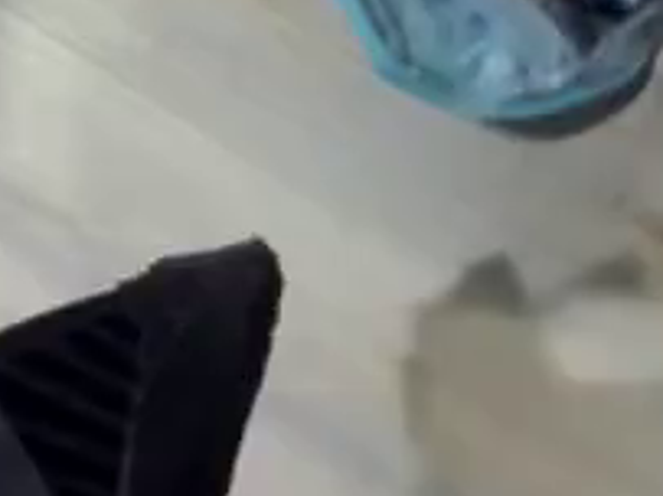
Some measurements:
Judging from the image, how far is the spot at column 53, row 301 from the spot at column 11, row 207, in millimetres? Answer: It's about 34 millimetres.
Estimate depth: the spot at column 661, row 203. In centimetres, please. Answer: Estimated at 35.6 centimetres.
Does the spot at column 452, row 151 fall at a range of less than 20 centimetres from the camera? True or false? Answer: False
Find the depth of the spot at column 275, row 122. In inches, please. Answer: 15.3 inches or so.
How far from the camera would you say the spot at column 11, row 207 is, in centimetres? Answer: Close to 41.2 centimetres.
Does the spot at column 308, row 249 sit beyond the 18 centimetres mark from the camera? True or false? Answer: True
